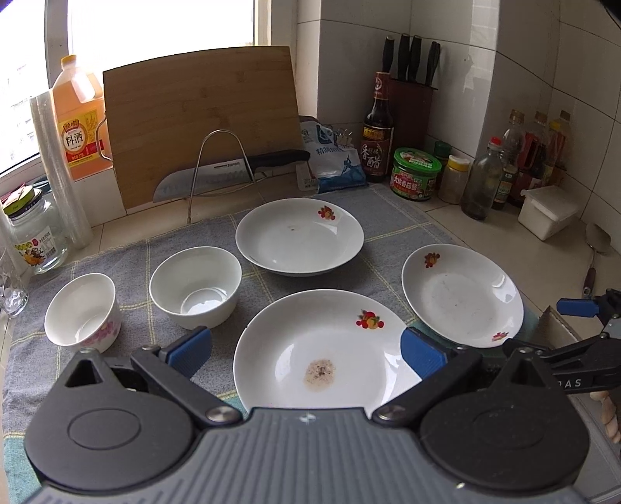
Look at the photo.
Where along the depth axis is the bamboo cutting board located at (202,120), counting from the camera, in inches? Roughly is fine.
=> Roughly 17in.
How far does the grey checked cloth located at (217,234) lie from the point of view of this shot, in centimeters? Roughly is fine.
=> Roughly 45cm.
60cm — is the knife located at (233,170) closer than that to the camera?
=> Yes.
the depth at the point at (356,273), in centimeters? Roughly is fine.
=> Roughly 39cm.
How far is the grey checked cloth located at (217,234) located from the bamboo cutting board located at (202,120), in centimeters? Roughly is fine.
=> Roughly 20cm.
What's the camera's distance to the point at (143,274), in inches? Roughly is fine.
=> Roughly 15in.
